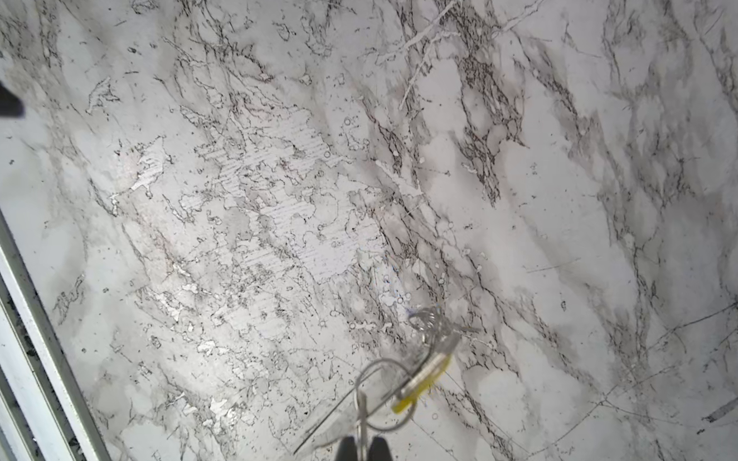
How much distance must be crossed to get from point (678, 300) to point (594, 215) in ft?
0.394

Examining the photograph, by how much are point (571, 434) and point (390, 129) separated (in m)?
0.322

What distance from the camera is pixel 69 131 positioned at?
0.297 m

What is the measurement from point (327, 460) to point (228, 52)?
0.339m

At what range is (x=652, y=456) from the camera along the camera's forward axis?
367 millimetres

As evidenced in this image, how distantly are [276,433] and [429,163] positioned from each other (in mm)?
261

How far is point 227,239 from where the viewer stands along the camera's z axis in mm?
313

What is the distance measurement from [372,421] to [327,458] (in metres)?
0.051

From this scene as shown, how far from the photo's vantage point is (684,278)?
1.187 ft

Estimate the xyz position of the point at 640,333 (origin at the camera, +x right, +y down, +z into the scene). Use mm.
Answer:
(263, 94, 359)

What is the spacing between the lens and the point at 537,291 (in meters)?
0.346

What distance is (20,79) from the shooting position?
0.957 feet

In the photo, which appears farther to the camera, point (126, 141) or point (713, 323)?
point (713, 323)

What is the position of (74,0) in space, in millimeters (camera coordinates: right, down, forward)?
(-227, -165, 294)

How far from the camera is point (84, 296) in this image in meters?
0.303

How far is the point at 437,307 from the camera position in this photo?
0.336m

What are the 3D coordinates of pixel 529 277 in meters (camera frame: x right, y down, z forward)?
(0.148, 0.041, 0.344)

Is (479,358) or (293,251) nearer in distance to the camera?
(293,251)

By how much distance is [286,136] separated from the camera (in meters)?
0.315

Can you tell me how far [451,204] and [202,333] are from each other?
9.41 inches

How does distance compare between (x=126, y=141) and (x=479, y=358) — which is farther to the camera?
(x=479, y=358)
